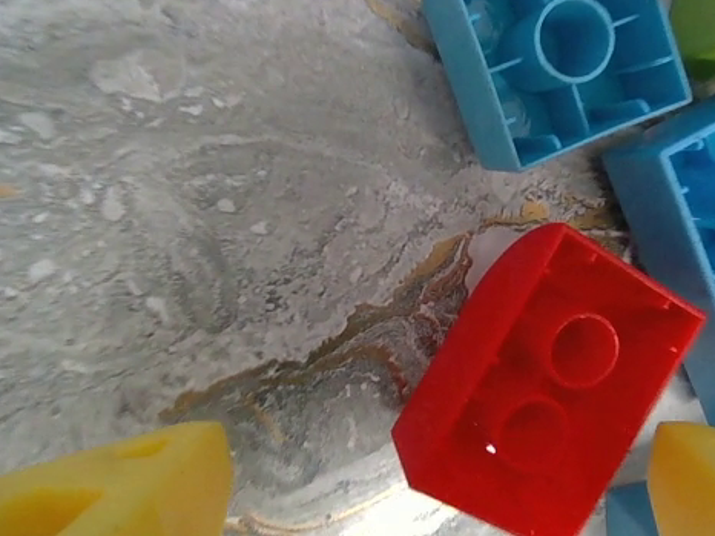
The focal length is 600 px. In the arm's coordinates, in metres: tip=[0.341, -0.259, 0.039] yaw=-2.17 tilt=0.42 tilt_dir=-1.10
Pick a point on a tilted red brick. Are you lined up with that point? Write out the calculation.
Tilted red brick: at (546, 383)
Spot straight below the gripper: (436, 450)
Gap right in the image ≈ 0.020 m
Gap up in the image ≈ 0.009 m
Image right, in the arm's axes = (cos(yaw), sin(yaw)) = (cos(-2.17), sin(-2.17)) = (-0.564, -0.826)
Image up, in the arm's axes = (-sin(yaw), cos(yaw)) = (0.826, -0.564)
Move = gap right * image right + gap up * image up = 0.020 * (-0.564, -0.826) + 0.009 * (0.826, -0.564) = (-0.004, -0.022) m
Target = tip + move = (0.341, -0.259) + (-0.004, -0.022) = (0.337, -0.281) m
Distance to move = sqrt((-0.004)^2 + (-0.022)^2) = 0.022 m
Lined up (within 0.02 m)? 0.022 >= 0.02, so no
